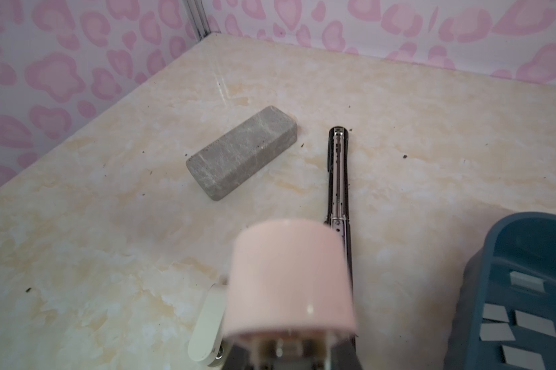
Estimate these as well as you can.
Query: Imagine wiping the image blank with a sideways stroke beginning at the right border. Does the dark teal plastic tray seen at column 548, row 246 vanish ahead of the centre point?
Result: yes
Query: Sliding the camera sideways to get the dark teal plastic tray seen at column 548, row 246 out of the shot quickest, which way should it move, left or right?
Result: left
